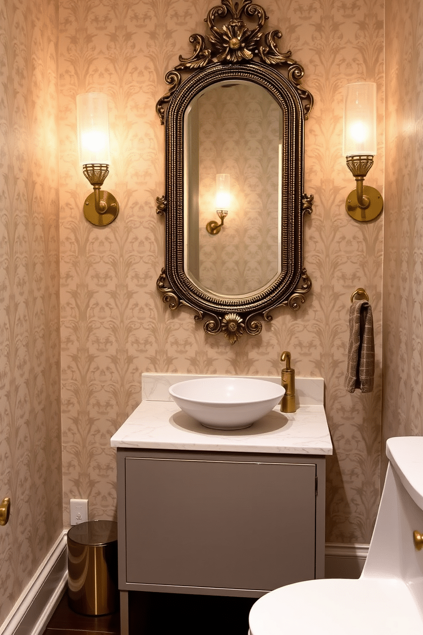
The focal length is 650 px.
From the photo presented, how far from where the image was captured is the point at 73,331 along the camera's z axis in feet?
8.95

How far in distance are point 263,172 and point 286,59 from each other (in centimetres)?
44

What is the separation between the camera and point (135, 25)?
2594 millimetres

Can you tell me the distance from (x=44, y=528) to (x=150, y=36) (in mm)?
1971

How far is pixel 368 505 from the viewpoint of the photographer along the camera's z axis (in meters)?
2.67

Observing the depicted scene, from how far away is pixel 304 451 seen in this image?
6.86 feet

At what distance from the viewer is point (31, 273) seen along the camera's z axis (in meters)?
2.33

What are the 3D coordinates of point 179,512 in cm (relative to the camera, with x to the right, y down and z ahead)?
(-10, 64, 216)

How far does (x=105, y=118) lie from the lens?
247cm

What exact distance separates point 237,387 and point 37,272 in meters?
0.88

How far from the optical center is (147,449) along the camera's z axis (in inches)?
85.2

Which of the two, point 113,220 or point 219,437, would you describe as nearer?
point 219,437

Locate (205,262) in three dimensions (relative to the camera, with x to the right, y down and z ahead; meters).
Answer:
(-0.03, -0.22, 2.62)

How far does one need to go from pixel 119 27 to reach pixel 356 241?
1.28 metres

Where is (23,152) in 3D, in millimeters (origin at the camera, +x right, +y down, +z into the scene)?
(-642, -565, 2224)

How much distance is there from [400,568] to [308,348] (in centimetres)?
110

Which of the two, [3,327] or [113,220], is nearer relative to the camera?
[3,327]

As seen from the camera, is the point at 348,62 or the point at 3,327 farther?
the point at 348,62

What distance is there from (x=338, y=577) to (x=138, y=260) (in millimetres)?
1524

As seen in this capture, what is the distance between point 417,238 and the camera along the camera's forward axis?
77.4 inches

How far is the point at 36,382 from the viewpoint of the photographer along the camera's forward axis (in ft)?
7.93
